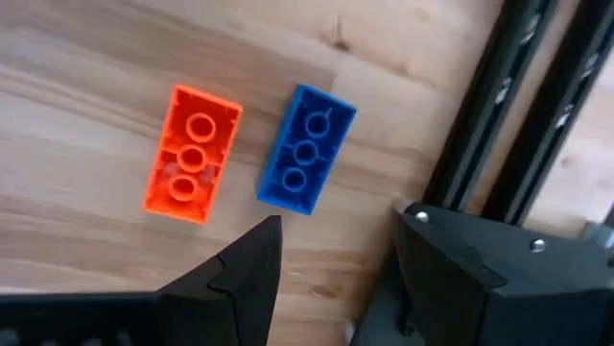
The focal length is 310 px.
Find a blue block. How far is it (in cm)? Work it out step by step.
Pixel: (318, 118)
Edges: (279, 206), (328, 94)
Size in pixels = sqrt((328 - 279)**2 + (206 - 94)**2) = 122 px
Actual size ~ 6.6 cm
Depth = focal length * actual size / size in pixels = 310 * 6.6 / 122 = 16.8 cm
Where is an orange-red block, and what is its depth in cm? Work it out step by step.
Pixel: (203, 116)
Edges: (173, 217), (210, 95)
Size in pixels = sqrt((210 - 173)**2 + (217 - 95)**2) = 127 px
Actual size ~ 6.4 cm
Depth = focal length * actual size / size in pixels = 310 * 6.4 / 127 = 15.6 cm
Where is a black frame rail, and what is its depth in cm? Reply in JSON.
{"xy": [580, 57], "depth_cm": 20.0}
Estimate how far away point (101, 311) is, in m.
0.04
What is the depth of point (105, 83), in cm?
15.5
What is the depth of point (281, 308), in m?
0.22
